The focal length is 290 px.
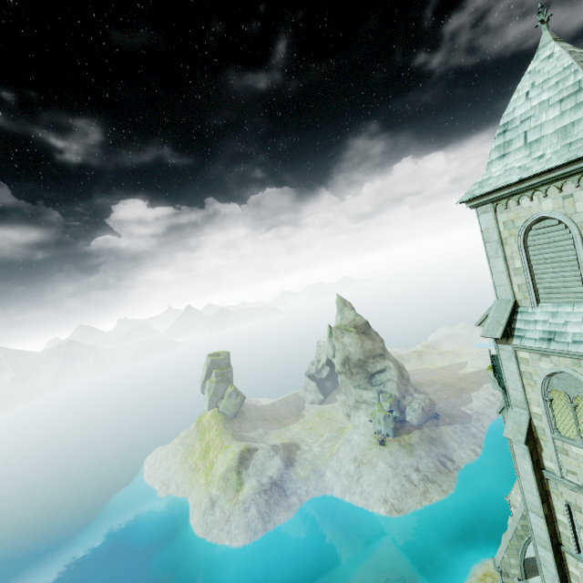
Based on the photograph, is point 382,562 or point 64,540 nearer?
point 382,562

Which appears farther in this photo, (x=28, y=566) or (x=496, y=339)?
(x=28, y=566)

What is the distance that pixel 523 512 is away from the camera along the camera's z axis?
2094 centimetres

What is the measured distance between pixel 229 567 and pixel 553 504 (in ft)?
175

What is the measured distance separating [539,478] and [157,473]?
86750mm

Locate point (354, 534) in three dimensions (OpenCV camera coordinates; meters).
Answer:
(10.40, 39.90, 47.91)

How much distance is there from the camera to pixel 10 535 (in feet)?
259

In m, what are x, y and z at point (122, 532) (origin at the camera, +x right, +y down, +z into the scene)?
(-37.53, 53.52, 64.75)

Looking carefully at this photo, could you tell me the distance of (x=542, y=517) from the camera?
13094mm

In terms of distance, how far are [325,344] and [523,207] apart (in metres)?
68.3

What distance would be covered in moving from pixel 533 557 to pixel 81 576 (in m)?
79.7

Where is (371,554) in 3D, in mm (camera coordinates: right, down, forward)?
(12134, 40007, 44375)

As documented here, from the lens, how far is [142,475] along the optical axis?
260 ft

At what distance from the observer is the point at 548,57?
37.1 feet

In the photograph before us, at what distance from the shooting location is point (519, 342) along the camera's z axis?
12.3 meters

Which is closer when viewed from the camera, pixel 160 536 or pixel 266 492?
pixel 266 492

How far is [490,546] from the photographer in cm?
4088

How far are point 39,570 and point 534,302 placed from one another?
99.0 meters

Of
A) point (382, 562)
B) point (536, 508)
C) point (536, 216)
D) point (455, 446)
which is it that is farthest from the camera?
point (455, 446)

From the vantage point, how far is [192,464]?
70.2 m

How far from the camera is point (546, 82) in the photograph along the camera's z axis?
11.1 meters

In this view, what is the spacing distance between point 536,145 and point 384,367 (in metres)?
61.4

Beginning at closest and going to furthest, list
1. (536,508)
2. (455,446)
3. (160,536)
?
1. (536,508)
2. (455,446)
3. (160,536)
